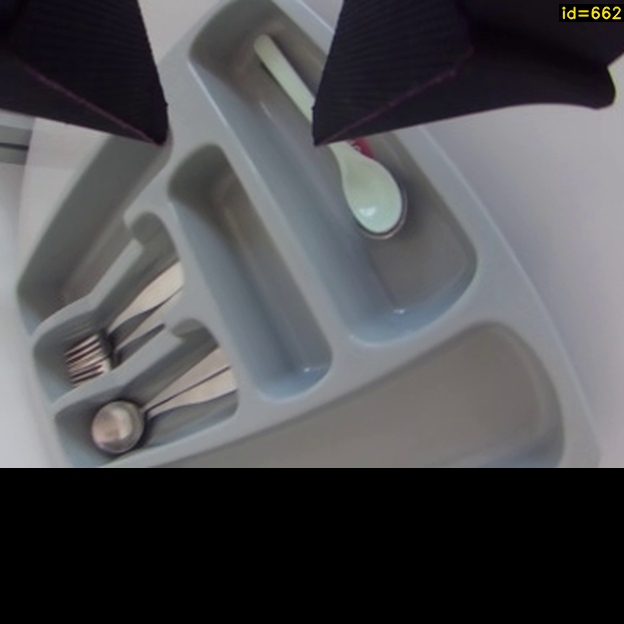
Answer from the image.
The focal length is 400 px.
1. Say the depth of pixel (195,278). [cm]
Around 18.1 cm.
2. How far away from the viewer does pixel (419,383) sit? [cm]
Around 16.8 cm.
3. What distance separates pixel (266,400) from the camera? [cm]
Around 16.0 cm.
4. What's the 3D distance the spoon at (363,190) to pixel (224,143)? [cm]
Around 6.8 cm.
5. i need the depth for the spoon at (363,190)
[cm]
Around 17.8 cm.
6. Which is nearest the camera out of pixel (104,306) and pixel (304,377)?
Pixel (304,377).
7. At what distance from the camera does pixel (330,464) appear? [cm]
Around 19.0 cm.
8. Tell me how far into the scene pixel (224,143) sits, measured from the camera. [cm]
Around 17.9 cm.
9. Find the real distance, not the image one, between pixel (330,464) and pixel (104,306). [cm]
Around 20.0 cm.
